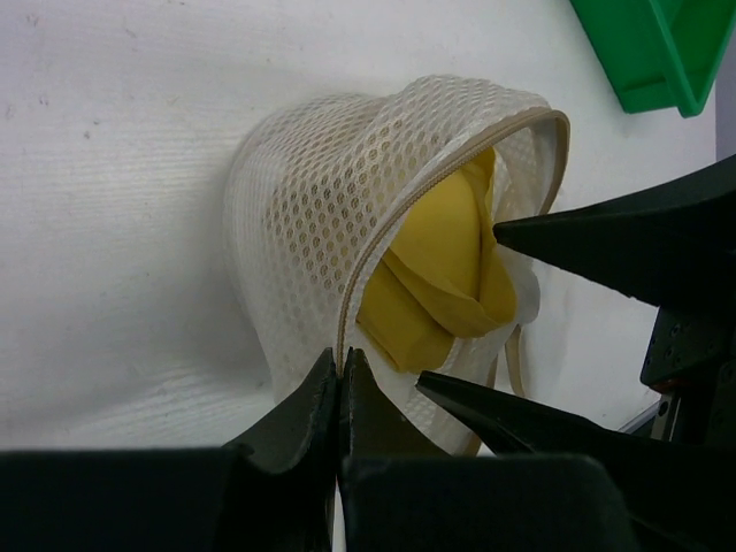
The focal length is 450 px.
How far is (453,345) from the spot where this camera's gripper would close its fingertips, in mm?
78

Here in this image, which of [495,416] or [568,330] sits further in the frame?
[568,330]

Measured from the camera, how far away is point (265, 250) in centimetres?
16.3

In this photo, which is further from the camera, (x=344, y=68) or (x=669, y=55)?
(x=669, y=55)

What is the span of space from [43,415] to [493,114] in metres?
0.204

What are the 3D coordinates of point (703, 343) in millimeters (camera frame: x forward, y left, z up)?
(153, -113, -22)

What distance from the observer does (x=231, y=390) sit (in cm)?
22.5

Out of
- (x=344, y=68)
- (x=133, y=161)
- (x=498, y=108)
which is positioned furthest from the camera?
(x=344, y=68)

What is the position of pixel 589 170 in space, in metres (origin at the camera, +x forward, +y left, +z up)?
(0.410, -0.197, 0.100)

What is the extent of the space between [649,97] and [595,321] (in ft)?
0.705

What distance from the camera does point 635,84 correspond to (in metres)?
0.412

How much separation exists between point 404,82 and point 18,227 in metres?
0.217

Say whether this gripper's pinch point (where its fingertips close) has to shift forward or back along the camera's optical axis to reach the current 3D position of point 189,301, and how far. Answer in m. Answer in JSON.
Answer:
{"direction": "forward", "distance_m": 0.063}

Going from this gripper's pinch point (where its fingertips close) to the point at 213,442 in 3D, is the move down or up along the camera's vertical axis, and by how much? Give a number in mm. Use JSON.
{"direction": "down", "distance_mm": 56}

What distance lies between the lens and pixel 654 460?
0.105 m

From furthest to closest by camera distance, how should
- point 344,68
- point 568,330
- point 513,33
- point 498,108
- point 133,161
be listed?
1. point 568,330
2. point 513,33
3. point 344,68
4. point 133,161
5. point 498,108

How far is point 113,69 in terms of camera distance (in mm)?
189

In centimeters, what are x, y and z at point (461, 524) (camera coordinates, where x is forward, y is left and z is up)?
(3.0, -0.6, -1.7)

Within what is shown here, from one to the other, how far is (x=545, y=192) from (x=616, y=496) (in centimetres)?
19.7

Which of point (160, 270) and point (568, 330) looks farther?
point (568, 330)

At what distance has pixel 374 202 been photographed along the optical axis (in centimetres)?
12.8

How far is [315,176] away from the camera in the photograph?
146 millimetres

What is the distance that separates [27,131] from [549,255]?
220 mm

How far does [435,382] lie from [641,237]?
0.094 metres

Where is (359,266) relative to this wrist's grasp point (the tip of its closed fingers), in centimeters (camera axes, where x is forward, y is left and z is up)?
(-2.7, -0.4, 2.8)

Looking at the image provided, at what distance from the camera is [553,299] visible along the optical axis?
1.262 feet

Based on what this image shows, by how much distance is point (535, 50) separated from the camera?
0.358 meters
